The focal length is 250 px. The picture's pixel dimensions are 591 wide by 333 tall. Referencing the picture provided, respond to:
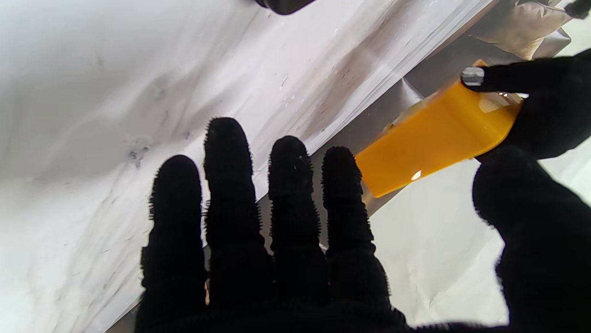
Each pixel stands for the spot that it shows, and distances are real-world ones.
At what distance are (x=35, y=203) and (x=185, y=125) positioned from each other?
84 mm

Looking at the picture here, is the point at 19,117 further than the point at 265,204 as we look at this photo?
No

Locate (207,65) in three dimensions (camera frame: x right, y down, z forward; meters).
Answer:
(-0.047, -0.053, 0.134)

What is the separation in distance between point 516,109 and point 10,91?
0.319m

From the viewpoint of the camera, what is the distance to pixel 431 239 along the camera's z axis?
1.659ft

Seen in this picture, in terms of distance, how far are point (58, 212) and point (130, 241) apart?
115 mm

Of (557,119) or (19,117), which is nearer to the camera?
(19,117)

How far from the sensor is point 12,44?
0.072 m

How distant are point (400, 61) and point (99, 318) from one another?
657 mm

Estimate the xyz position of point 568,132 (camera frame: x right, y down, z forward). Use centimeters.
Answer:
(21.6, -2.7, 19.7)

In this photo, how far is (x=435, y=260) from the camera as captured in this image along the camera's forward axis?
49.4 centimetres

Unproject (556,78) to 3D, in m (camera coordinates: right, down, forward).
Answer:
(0.199, -0.067, 0.190)

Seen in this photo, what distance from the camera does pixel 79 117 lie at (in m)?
0.105

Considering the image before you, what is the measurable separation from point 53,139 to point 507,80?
11.90 inches

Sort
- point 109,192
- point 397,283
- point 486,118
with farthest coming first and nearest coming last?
1. point 397,283
2. point 486,118
3. point 109,192

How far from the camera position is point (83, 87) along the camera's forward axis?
0.316 feet

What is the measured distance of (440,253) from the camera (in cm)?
49.7

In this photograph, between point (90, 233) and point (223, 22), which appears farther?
point (90, 233)

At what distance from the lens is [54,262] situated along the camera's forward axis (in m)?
0.178

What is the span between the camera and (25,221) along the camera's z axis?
0.129 metres

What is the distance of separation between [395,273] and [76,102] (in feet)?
1.766

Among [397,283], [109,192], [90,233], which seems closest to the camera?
[109,192]

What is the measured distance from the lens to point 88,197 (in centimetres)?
14.9
